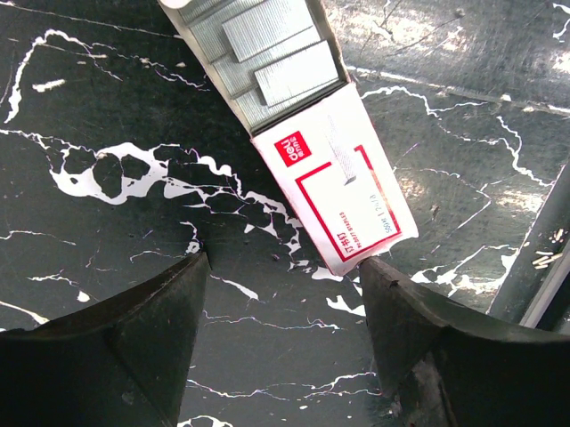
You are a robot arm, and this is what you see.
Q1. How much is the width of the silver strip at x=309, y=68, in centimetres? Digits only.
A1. 1.2

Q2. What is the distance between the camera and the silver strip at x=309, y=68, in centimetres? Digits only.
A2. 11.2

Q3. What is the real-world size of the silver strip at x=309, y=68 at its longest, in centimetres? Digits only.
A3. 2.5

